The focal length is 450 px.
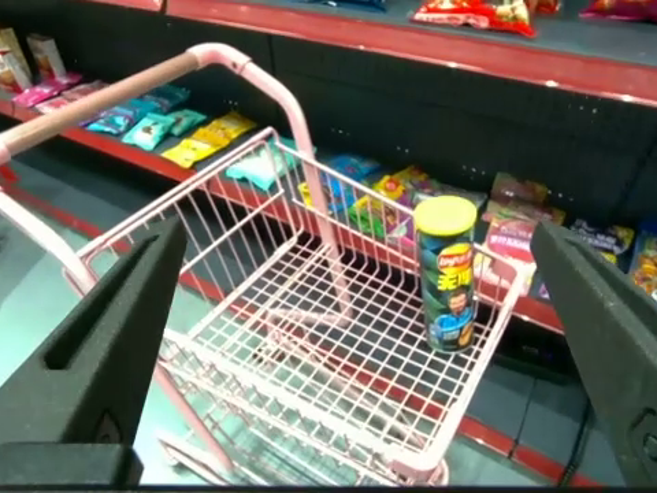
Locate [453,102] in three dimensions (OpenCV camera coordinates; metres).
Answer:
(0.264, -0.302, 0.943)

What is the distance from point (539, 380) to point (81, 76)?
1.67 meters

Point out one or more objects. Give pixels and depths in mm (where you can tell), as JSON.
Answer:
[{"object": "can", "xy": [446, 274], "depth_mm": 507}, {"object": "cart", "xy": [96, 123]}]

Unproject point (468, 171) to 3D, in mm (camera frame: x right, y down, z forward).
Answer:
(320, -169, 1022)

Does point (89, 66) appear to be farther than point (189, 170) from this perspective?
Yes

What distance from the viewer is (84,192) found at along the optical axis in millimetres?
1732

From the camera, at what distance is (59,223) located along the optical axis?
1.73 metres

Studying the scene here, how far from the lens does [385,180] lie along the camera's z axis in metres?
1.00

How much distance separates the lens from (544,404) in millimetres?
1053

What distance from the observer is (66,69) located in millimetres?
1576

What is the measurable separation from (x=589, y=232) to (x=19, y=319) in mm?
1661

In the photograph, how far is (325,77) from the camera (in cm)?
106.3

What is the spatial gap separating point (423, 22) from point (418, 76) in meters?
0.31

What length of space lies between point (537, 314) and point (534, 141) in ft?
1.17

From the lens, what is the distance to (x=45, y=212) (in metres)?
1.73

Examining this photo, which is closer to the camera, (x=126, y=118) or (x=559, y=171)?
(x=559, y=171)

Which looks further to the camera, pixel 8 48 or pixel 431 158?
pixel 8 48

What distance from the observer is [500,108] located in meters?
0.90
